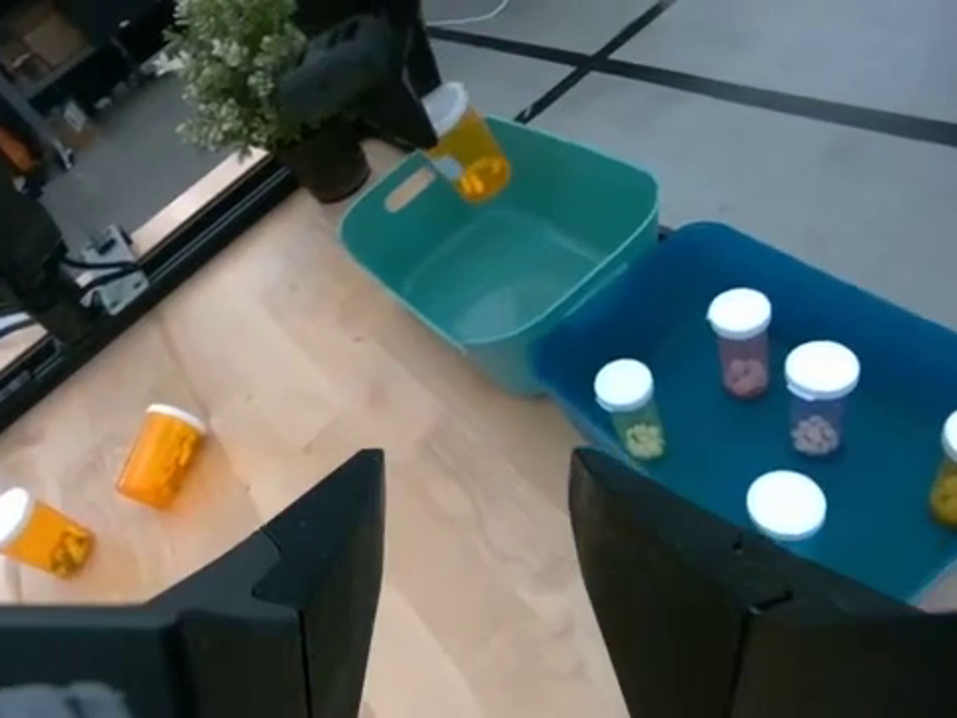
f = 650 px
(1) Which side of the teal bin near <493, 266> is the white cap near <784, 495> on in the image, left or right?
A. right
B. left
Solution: A.
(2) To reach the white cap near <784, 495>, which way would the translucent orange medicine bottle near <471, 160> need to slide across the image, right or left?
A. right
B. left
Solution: A.
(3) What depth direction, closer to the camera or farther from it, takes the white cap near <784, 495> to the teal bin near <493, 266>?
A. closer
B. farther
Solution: B.
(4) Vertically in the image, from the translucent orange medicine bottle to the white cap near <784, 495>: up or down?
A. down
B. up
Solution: A.
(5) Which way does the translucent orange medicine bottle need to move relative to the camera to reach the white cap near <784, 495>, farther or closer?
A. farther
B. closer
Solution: B.
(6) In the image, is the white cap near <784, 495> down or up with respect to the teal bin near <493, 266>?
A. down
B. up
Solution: A.
